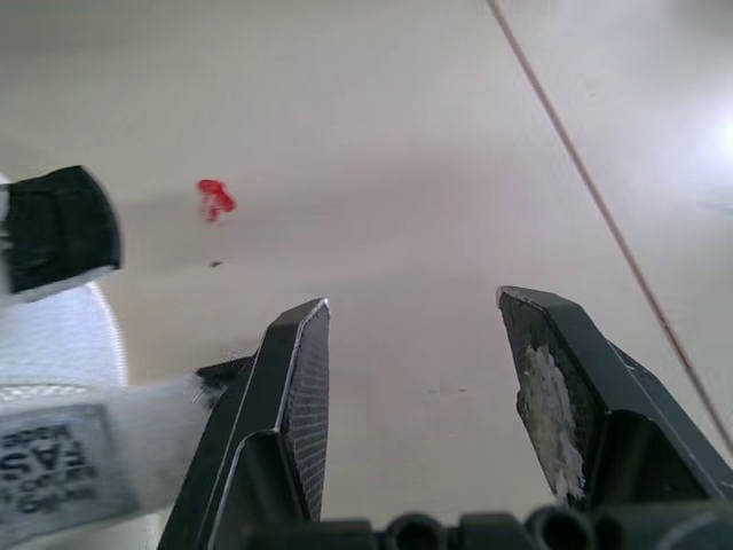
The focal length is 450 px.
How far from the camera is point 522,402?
0.092 m

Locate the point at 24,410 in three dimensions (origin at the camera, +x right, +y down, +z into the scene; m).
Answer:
(-0.064, 0.025, 0.082)

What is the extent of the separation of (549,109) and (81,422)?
0.188 metres

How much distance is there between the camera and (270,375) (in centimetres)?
7.1

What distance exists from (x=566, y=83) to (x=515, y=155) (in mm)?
51

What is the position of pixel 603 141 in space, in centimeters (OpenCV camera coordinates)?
(9.5, -5.6, 18.1)

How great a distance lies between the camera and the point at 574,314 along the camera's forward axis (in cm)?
7.6

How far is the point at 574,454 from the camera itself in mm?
69

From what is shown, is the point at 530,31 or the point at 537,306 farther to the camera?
the point at 530,31

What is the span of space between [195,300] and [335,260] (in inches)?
1.61

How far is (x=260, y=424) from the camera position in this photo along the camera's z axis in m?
0.063

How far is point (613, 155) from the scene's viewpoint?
0.179 metres

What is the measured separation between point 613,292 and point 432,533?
120mm

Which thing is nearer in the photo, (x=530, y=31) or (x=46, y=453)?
(x=46, y=453)

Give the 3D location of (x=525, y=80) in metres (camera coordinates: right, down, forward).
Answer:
(0.064, -0.082, 0.184)

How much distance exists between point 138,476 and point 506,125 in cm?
16.3

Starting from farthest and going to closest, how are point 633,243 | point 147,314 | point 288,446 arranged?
point 633,243 → point 147,314 → point 288,446

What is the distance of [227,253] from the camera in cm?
13.1

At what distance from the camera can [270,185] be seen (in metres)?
0.142

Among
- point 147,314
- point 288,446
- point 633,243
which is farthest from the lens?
point 633,243

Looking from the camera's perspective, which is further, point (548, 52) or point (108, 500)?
point (548, 52)

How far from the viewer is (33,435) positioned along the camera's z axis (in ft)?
0.265
